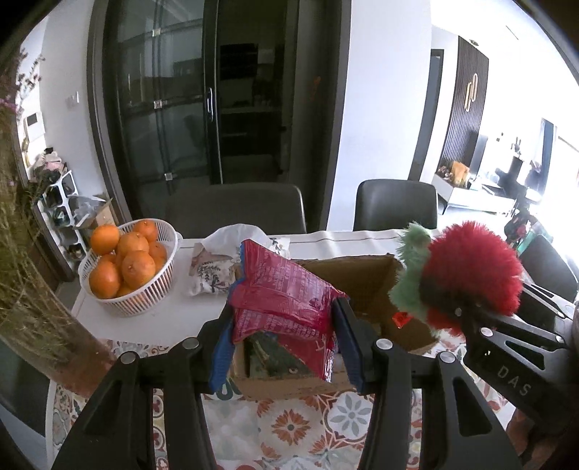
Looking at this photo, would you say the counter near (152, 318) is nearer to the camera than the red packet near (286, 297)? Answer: No.
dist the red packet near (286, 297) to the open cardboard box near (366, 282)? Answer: 25.9 cm.
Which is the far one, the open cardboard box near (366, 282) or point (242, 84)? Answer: Point (242, 84).
